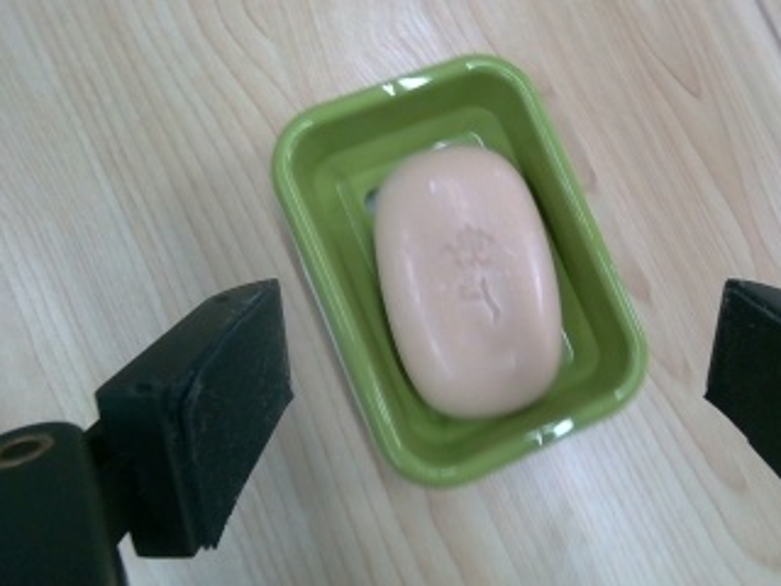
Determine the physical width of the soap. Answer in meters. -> Approximately 0.055 m.
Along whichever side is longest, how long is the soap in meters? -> Approximately 0.090 m.
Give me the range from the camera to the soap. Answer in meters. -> Approximately 0.167 m.
